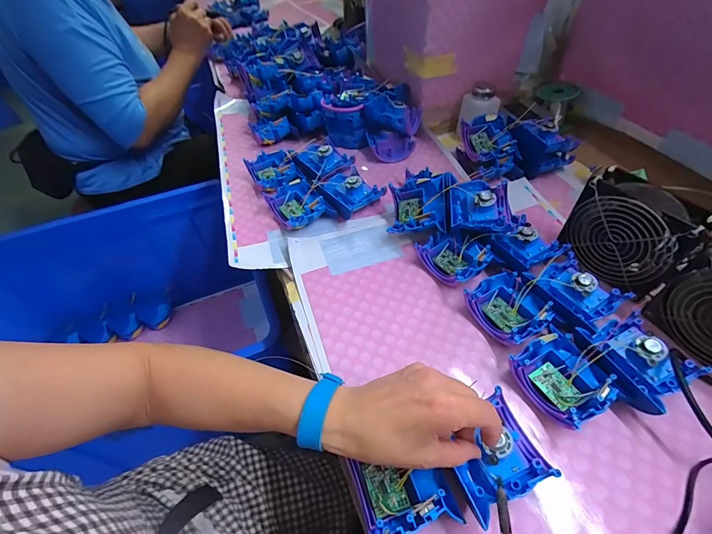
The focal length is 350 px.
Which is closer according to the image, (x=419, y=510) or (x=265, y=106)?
(x=419, y=510)

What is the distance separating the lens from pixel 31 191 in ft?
5.485

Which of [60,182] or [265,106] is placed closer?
[265,106]

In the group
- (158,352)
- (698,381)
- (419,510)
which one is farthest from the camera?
(698,381)

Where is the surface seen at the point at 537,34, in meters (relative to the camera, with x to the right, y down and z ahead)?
(0.326, -0.419, 0.625)

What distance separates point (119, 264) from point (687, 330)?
40.94 inches

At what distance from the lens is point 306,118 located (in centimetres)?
65.3

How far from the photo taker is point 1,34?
618mm

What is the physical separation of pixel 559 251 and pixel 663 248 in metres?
0.101

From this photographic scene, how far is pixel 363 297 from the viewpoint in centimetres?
44.9

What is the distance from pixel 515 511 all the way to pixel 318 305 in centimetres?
28.6

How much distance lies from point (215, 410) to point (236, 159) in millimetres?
509

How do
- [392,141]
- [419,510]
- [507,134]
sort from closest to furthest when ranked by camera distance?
[419,510]
[507,134]
[392,141]

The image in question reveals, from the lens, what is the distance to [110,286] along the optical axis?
853 mm

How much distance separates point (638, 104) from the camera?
582mm

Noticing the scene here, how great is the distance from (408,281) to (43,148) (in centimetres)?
91.4

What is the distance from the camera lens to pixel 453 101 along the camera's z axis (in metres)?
0.659

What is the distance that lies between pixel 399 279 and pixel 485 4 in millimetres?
469

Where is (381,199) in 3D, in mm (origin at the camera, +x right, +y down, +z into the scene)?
(42, -109, 559)

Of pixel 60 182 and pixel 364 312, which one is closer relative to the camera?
pixel 364 312

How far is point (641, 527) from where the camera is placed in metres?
0.285

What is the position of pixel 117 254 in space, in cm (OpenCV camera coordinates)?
(-56.6, -2.8, 82.1)

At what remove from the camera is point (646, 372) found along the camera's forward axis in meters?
0.352
